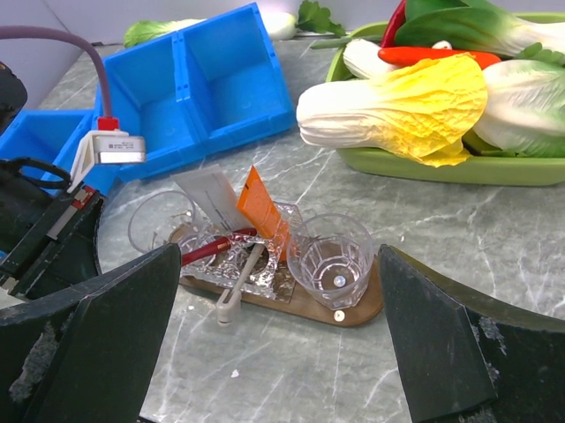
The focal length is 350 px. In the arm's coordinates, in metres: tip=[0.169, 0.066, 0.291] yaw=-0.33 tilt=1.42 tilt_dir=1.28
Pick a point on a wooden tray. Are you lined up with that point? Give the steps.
Wooden tray: pixel (303, 306)
Going straight down, the gripper lands at: (345, 355)
Offset right in the image ~ -0.042 m
Offset up in the image ~ 0.051 m
Image right, in the arm's axes = (cos(yaw), sin(yaw)) = (cos(-0.33), sin(-0.33)) = (0.946, -0.324)
Image up, in the arm's axes = (-sin(yaw), cos(yaw)) = (0.324, 0.946)
Move = offset right * image right + offset up * image up = -0.042 * (0.946, -0.324) + 0.051 * (0.324, 0.946) = (-0.023, 0.062) m
Goal = tip + move = (0.169, 0.066) + (-0.023, 0.062) = (0.146, 0.128) m
Distance to move = sqrt((-0.023)**2 + 0.062**2) = 0.066 m
Lined up (within 0.02 m)? 0.066 >= 0.02, so no
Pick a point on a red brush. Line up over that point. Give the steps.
Red brush: pixel (222, 244)
Going straight down, the gripper lands at: (345, 355)
Offset right in the image ~ -0.112 m
Offset up in the image ~ 0.100 m
Image right, in the arm's axes = (cos(yaw), sin(yaw)) = (cos(-0.33), sin(-0.33)) = (0.946, -0.324)
Image up, in the arm's axes = (-sin(yaw), cos(yaw)) = (0.324, 0.946)
Move = offset right * image right + offset up * image up = -0.112 * (0.946, -0.324) + 0.100 * (0.324, 0.946) = (-0.074, 0.131) m
Goal = tip + move = (0.169, 0.066) + (-0.074, 0.131) = (0.095, 0.197) m
Distance to move = sqrt((-0.074)**2 + 0.131**2) = 0.150 m
Lined up before moving (within 0.02 m)? 0.150 >= 0.02, so no
